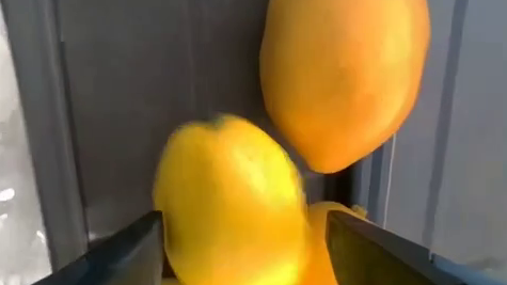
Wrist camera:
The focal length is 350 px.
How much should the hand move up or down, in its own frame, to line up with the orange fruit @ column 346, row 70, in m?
0.046 meters up.
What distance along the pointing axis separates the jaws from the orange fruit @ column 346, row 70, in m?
0.011 meters.
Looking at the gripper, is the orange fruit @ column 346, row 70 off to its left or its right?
Right.
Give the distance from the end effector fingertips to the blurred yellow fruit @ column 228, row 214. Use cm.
1.3 centimeters.
